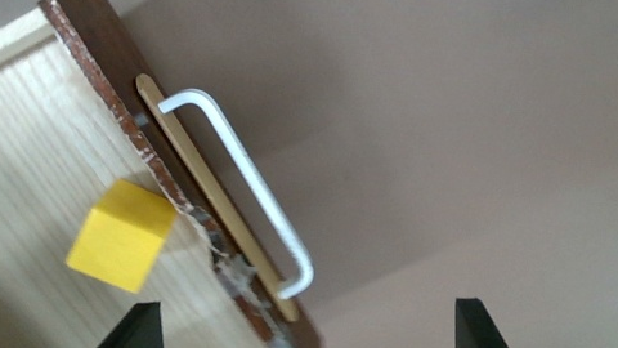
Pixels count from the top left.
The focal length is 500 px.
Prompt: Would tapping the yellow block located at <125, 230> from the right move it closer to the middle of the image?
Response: no

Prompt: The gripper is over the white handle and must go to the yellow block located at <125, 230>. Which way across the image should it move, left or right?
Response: left

